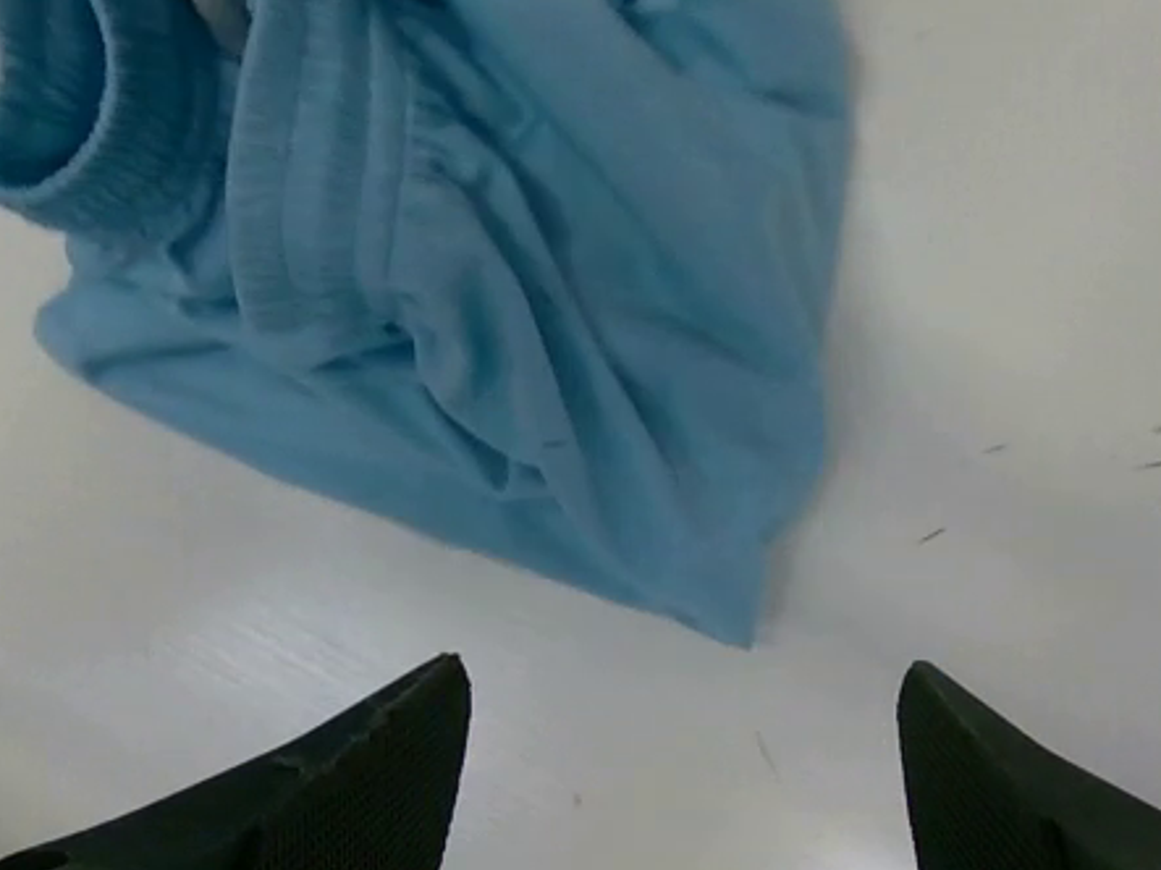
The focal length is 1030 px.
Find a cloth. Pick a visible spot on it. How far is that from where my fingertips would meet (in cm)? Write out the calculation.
Where the fingertips would meet: at (679, 683), depth ≈ 14.9 cm
Cloth: at (473, 258), depth ≈ 28.7 cm
Forward = object depth - fingertip depth = 28.7 - 14.9 = 13.8 cm
Right of the fingertips ≈ -6.3 cm
Down from the fingertips ≈ -10.1 cm
Distance = √(forward² + right² + down²) = √(13.8² + (-6.3)² + (-10.1)²) = 18.2 cm
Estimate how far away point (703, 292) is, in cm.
30.4
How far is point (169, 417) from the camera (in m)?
0.376
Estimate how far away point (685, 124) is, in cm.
30.2
